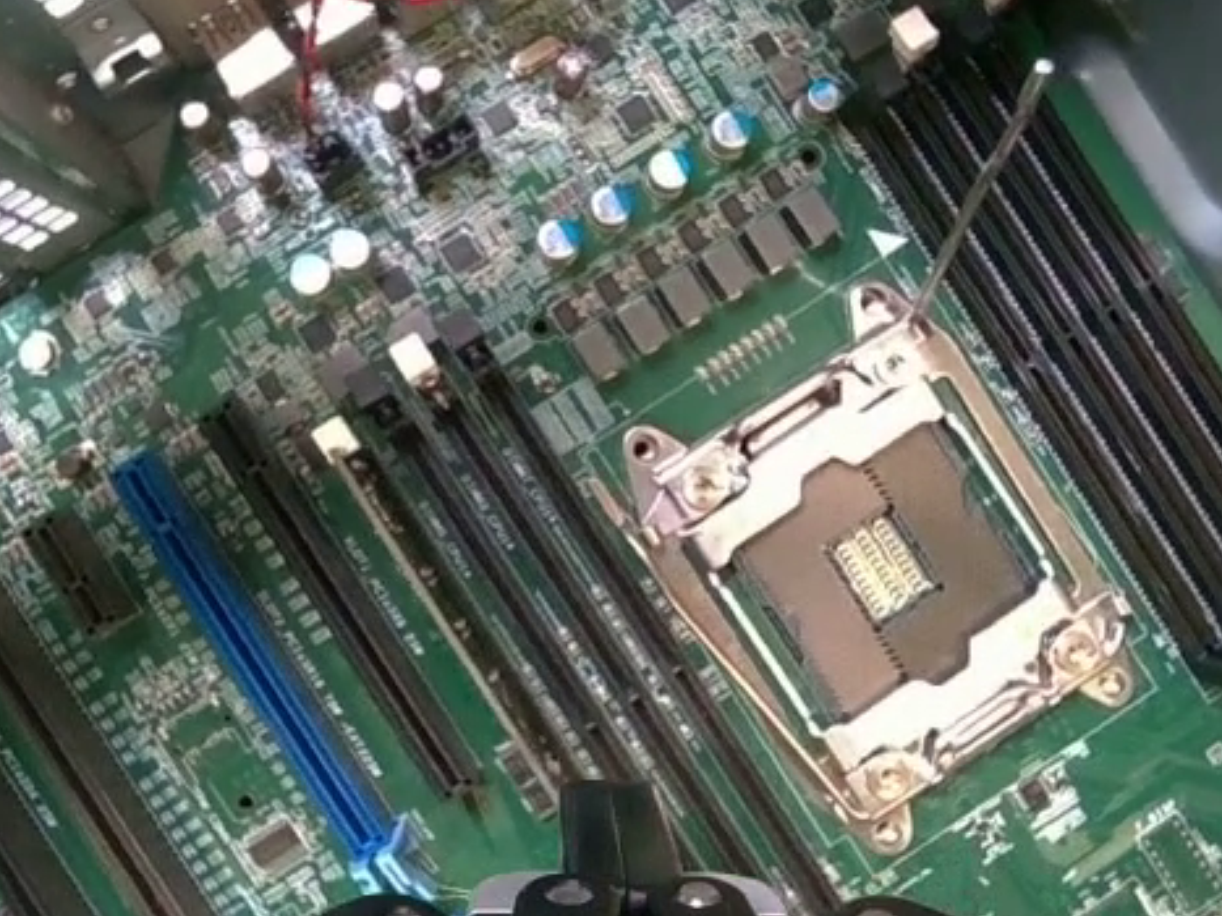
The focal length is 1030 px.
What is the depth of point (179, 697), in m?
0.208
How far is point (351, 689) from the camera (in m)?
0.209
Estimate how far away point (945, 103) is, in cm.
21.4
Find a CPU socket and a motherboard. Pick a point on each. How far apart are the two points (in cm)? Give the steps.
CPU socket: at (864, 545), depth ≈ 21.3 cm
Motherboard: at (503, 438), depth ≈ 21.1 cm
Offset across the image ≈ 7.8 cm
Depth offset = 21.3 - 21.1 = 0.2 cm
Straight-line distance = √(offset across the image² + depth offset²) = √(7.8² + 0.2²) = 7.8 cm
